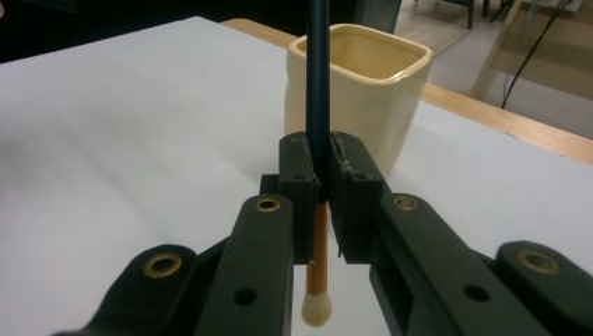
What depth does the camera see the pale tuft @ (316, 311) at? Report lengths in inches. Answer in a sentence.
That's 4.0 inches.

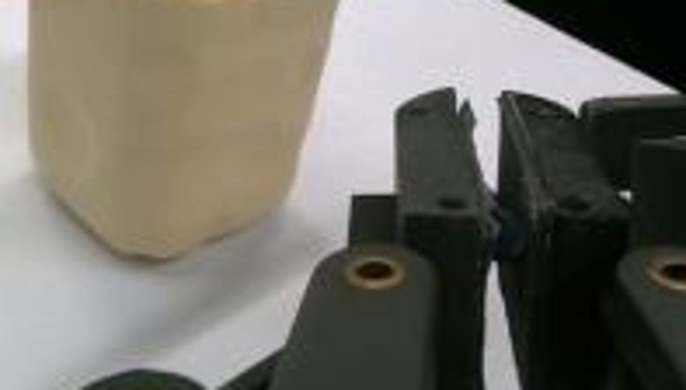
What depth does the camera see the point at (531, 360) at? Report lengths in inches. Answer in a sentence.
That's 3.5 inches.

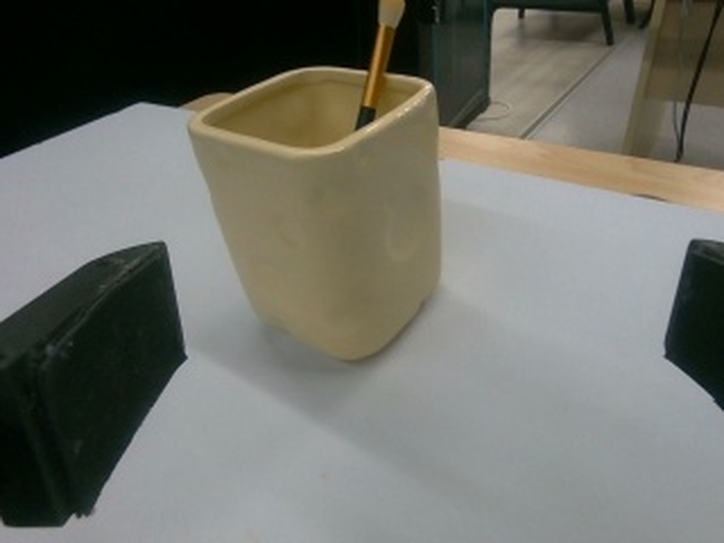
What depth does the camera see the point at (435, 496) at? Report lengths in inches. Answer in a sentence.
That's 7.1 inches.

